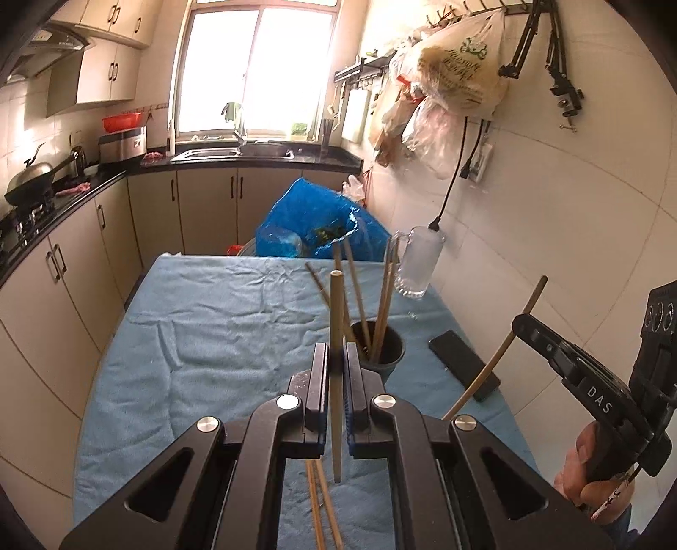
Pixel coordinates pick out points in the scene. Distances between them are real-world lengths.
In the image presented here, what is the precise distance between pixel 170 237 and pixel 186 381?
1.420m

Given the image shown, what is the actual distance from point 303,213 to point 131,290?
1315 millimetres

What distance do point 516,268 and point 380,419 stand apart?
23.08 inches

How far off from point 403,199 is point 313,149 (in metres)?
1.131

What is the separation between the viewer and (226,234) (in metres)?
1.474

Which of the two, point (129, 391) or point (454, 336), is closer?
point (129, 391)

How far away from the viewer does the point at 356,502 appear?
0.229 m

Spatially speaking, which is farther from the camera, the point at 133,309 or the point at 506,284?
the point at 506,284

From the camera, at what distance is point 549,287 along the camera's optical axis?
40.6cm

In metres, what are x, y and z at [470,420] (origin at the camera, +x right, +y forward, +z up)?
(0.042, 0.065, -0.043)

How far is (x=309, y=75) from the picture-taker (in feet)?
4.871

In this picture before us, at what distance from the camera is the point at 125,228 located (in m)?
1.157

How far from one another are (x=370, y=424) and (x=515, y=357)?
0.594m

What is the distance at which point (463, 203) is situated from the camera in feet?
2.171

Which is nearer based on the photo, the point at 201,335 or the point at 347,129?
the point at 201,335

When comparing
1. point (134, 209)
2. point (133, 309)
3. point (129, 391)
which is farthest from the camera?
point (134, 209)

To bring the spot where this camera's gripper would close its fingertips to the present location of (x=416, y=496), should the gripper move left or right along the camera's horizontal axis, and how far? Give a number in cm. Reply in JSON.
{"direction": "right", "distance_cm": 1.8}

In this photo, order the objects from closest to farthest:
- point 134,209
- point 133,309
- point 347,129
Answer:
point 133,309 < point 134,209 < point 347,129

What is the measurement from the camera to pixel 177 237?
4.595ft

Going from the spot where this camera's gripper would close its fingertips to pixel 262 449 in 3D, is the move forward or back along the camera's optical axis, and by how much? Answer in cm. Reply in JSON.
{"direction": "back", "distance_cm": 7.3}

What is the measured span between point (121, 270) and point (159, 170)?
624 millimetres

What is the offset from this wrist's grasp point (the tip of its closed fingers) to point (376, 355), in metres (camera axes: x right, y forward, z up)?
(0.057, 0.223, -0.067)

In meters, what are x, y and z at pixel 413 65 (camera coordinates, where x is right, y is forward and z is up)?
(0.190, 0.453, 0.539)

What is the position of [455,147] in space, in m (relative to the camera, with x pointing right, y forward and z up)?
(0.347, 0.623, 0.395)

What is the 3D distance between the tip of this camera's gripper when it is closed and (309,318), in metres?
0.357

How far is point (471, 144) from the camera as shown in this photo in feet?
1.896

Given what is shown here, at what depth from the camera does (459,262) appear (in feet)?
2.264
